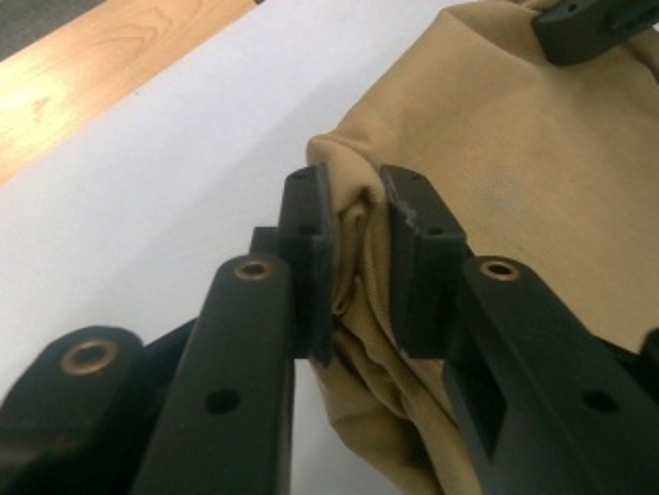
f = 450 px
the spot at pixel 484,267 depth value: 78 millimetres
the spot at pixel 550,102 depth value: 144 millimetres
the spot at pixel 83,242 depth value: 197 millimetres
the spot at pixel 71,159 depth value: 216 millimetres
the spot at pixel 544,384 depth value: 54 millimetres
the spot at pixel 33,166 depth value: 213 millimetres
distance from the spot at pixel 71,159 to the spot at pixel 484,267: 213 millimetres
